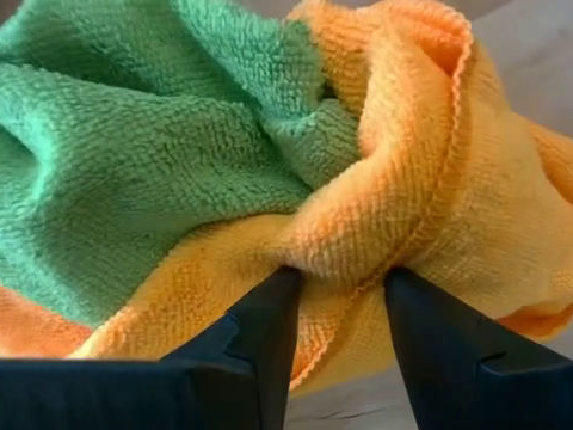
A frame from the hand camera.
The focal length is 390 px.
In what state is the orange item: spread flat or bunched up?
Bunched up
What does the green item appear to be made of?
Soft, textured fabric
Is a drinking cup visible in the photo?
No, there is no drinking cup visible.
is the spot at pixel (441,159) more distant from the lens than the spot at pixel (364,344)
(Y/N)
N
